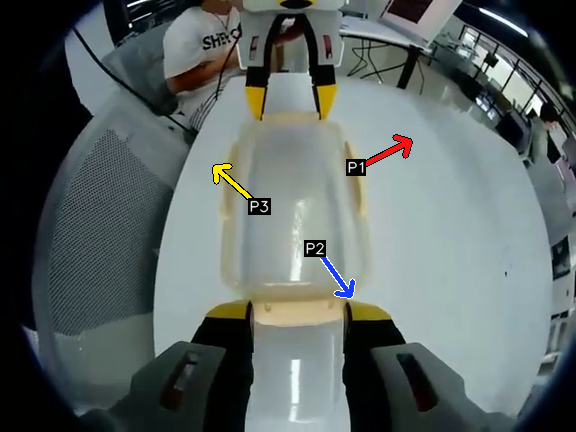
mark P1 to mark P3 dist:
33.6 cm
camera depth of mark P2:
19.1 cm
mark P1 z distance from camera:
28.6 cm
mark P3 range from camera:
25.6 cm
